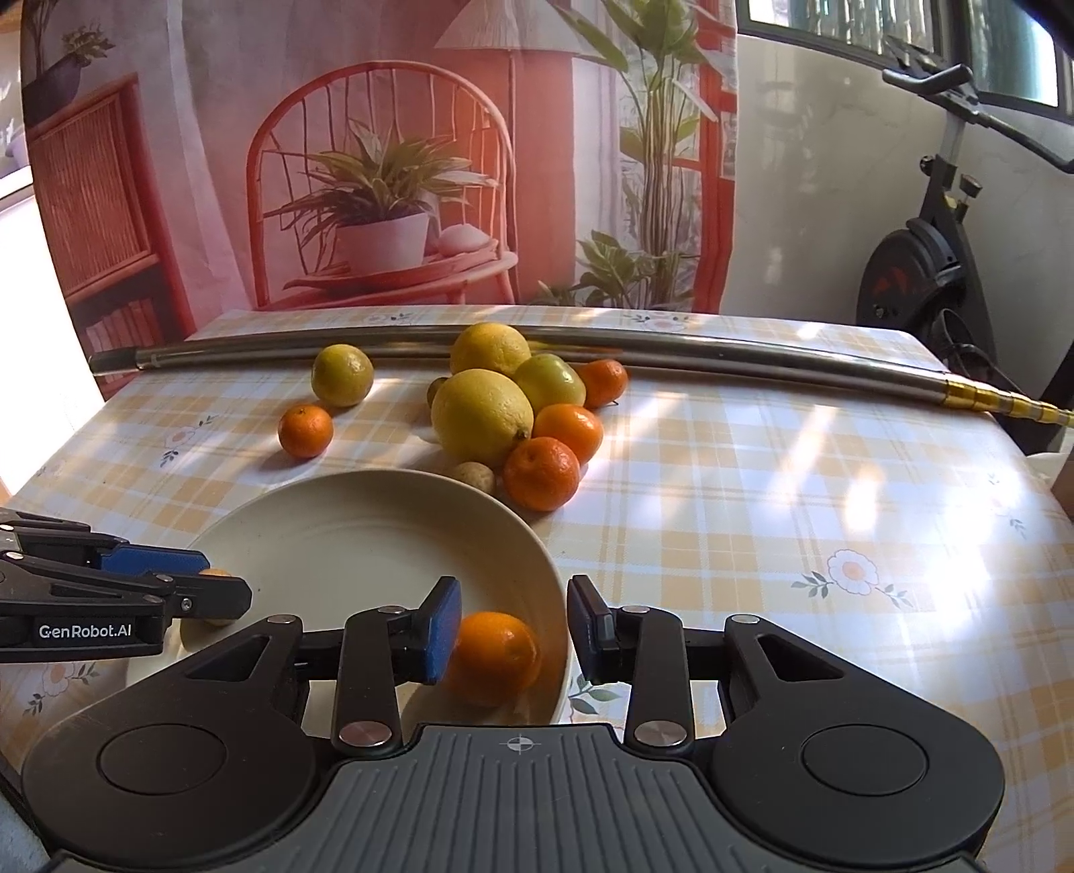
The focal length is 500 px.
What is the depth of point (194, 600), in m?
0.166
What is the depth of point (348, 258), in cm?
68.1
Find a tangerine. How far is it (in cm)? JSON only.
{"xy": [542, 474], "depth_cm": 24.9}
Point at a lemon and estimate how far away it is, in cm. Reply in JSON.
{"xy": [482, 414], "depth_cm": 26.7}
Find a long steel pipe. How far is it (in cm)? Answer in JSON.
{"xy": [814, 368], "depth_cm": 33.7}
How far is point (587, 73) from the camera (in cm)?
62.1
